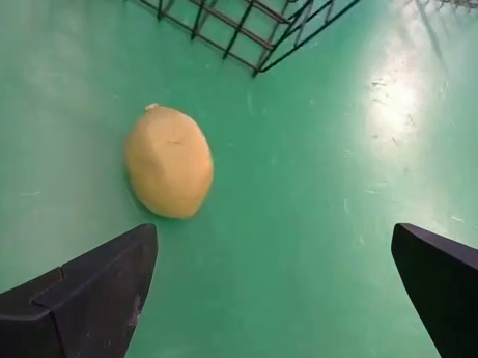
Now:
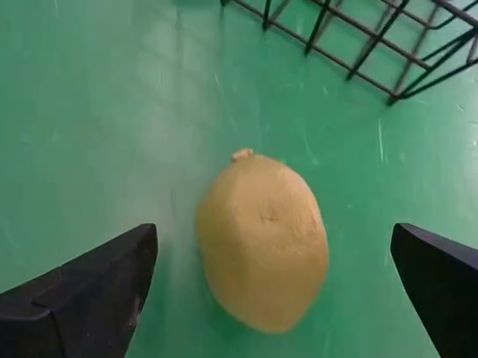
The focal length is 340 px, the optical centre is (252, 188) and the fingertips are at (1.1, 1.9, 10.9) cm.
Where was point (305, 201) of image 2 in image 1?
[196, 133]
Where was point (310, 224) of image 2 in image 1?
[200, 145]
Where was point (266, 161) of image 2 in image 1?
[168, 110]
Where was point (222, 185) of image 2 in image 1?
[140, 126]
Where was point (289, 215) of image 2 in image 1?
[186, 140]
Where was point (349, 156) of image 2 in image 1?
[228, 111]
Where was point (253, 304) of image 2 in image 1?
[167, 197]
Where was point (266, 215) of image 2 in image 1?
[171, 141]
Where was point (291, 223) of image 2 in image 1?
[188, 145]
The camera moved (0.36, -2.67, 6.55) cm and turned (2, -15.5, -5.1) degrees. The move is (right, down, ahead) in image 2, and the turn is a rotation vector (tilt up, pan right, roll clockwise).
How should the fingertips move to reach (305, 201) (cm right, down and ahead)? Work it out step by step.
Same point in image 1: (196, 133)
Lens distortion: small
Corrected for the turn = (196, 133) rotated by (-2, 15.5, 5.1) degrees = (293, 145)
Disparity in y = 145 - 201 = -56 px
Pixels from centre = 145 - 188 = -43 px
Depth = (focal length * move down - pixels from centre * move ahead) / disparity = (340 * (-2.67) - (-43) * 6.55) / (-56) = (-907.8 - (-281.65)) / (-56) = -626.15 / (-56) = 11.2 cm
Right of the camera = (x - centre x) * depth / focal length = (305 - 252) * 11.2 / 340 = 1.7 cm
Down from the camera = (y - centre y) * depth / focal length = (201 - 188) * 11.2 / 340 = 0.4 cm
From the fingertips = (right, down, depth) - fingertips = (1.7, 0.4, 11.2) - (1.1, 1.9, 10.9) = (0.6, -1.5, 0.3) cm
Between the fingers? maybe
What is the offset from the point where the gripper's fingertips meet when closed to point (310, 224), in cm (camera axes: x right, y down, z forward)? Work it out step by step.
Same point in image 1: (200, 145)
Lens distortion: small
Corrected for the turn = (200, 145) rotated by (-2, 15.5, 5.1) degrees = (296, 157)
Disparity in y = 157 - 224 = -67 px
Pixels from centre = 157 - 188 = -31 px
Depth = (focal length * move down - pixels from centre * move ahead) / disparity = (340 * (-2.67) - (-31) * 6.55) / (-67) = (-907.8 - (-203.05)) / (-67) = -704.75 / (-67) = 10.5 cm
Right of the camera = (x - centre x) * depth / focal length = (310 - 252) * 10.5 / 340 = 1.8 cm
Down from the camera = (y - centre y) * depth / focal length = (224 - 188) * 10.5 / 340 = 1.1 cm
From the fingertips = (right, down, depth) - fingertips = (1.8, 1.1, 10.5) - (1.1, 1.9, 10.9) = (0.7, -0.8, -0.4) cm
Between the fingers? yes
